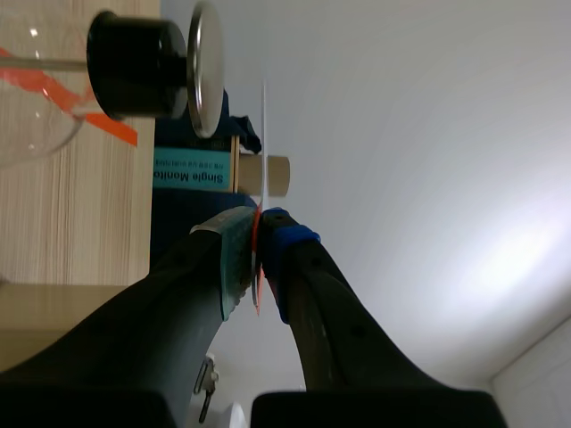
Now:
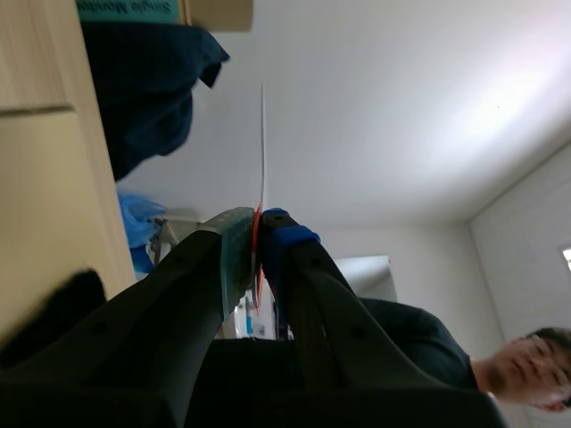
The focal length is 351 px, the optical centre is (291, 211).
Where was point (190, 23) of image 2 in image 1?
[236, 191]
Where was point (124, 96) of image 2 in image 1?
[171, 246]
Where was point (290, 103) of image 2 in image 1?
hidden
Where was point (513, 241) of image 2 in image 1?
[546, 407]
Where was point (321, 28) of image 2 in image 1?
[341, 187]
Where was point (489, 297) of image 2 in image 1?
out of view
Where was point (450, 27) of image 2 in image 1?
[454, 193]
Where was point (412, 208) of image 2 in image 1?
[428, 357]
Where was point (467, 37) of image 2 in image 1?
[470, 202]
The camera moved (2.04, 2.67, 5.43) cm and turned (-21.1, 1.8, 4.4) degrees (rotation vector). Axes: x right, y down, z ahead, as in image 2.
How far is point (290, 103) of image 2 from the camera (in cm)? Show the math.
Same point in image 1: hidden, so can't triangulate
Estimated depth: about 130.4 cm
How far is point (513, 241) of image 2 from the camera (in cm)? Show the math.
Same point in image 1: (546, 407)
Lens distortion: small
Without the rotation = (546, 407) rotated by (21.1, -1.8, -4.4) degrees = (511, 242)
Shift in x = 511 - 513 = -2 px, too small to triangulate
Estimated depth: about 199.4 cm
